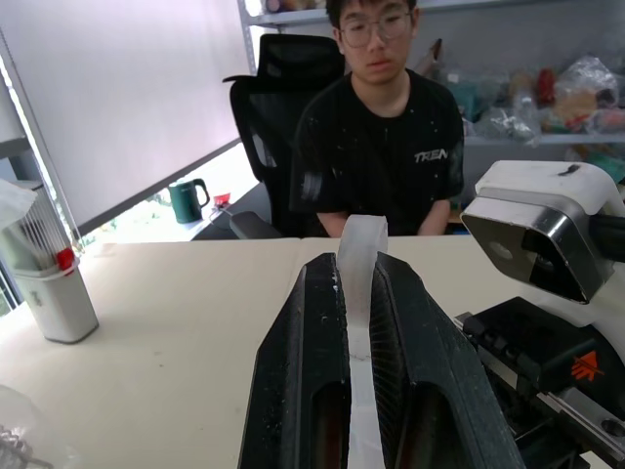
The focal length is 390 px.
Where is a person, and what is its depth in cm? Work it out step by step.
Position in the image: (386, 137)
Edge pixels: (300, 119), (461, 119)
Apparent span = 461 − 300 = 161 px
True span ≈ 41.0 cm
Depth = focal length × true span ÷ apparent span = 390 × 41.0 ÷ 161 = 99.3 cm
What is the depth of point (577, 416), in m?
0.12
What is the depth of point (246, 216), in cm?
107.0
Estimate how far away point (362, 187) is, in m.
0.93
